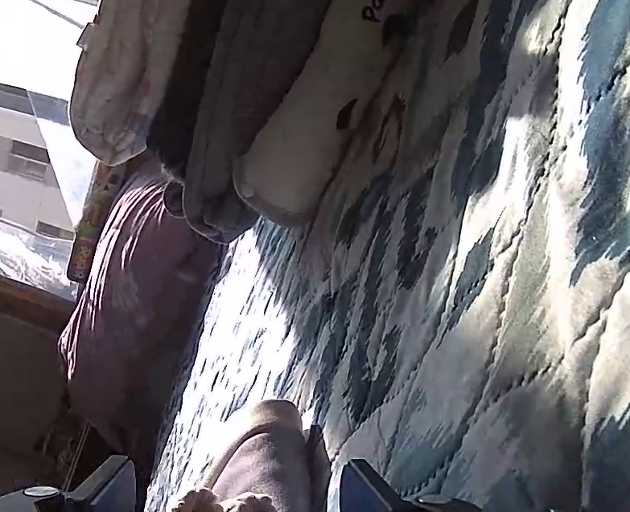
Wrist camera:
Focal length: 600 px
Of pixel [196, 56] and pixel [542, 325], which is a longer way from the camera?
Answer: pixel [196, 56]
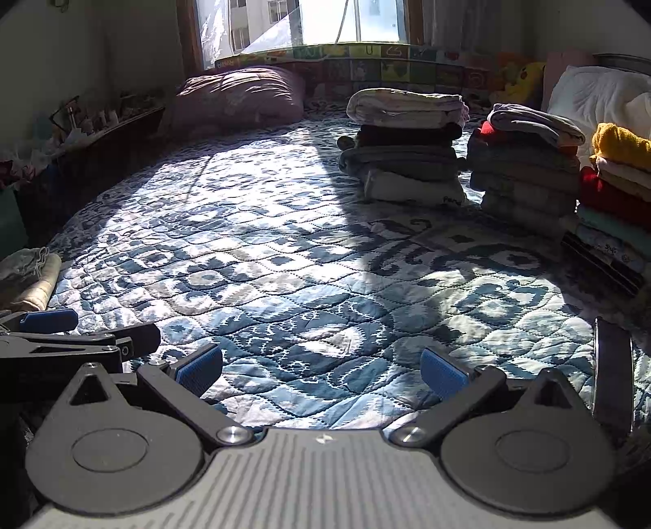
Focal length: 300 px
Of pixel [509, 269] and pixel [245, 202], which is a longer way from the camera?
Answer: pixel [245, 202]
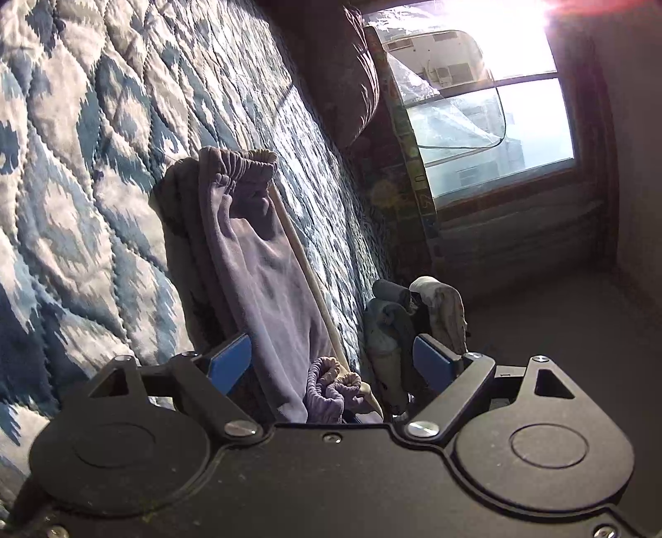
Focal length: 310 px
Of pixel [197, 369] and pixel [482, 331], which is a longer way from the camera?
Answer: pixel [482, 331]
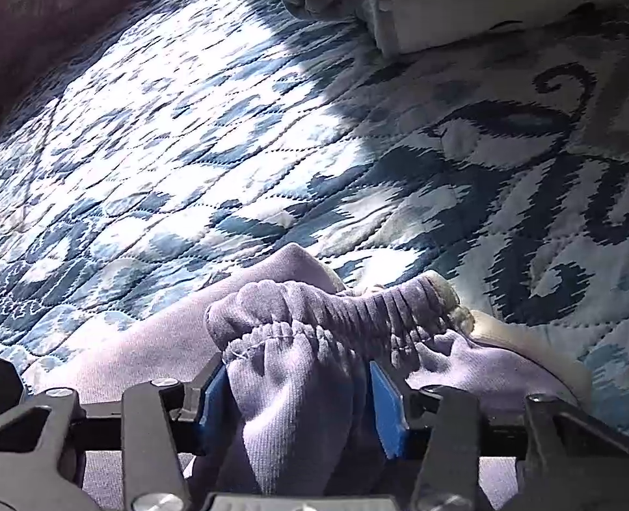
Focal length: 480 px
Of pixel [269, 418] and pixel [607, 291], which is a longer way from the camera?
Answer: pixel [607, 291]
